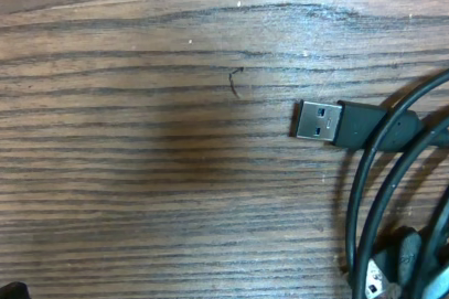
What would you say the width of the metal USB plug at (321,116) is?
12 mm
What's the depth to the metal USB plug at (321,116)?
118 mm
